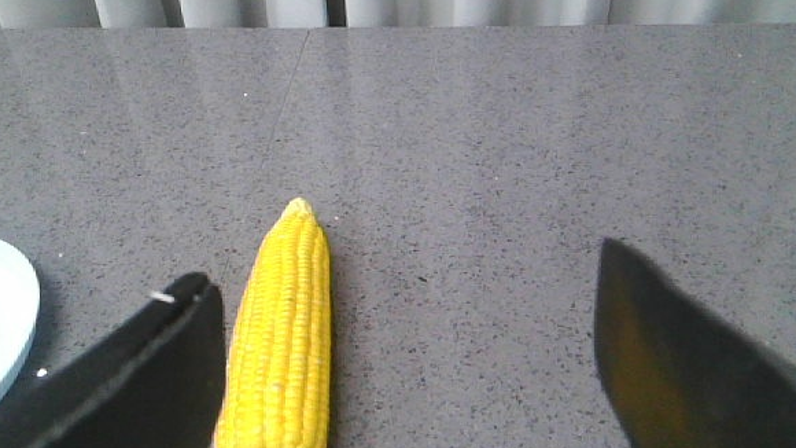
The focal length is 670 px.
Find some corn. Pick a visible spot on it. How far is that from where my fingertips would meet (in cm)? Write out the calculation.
Where the fingertips would meet: pixel (417, 316), depth ≈ 11.7 cm
Corn: pixel (272, 429), depth ≈ 28.4 cm
Forward = object depth − fingertip depth = 28.4 − 11.7 = 16.7 cm
Right of the fingertips ≈ -5.6 cm
Down from the fingertips ≈ 9.2 cm
Total distance = √(forward² + right² + down²) = √(16.7² + (-5.6)² + 9.2²) = 19.9 cm
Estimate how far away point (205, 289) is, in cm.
10.5
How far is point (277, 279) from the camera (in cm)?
35.3
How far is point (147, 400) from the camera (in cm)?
8.6
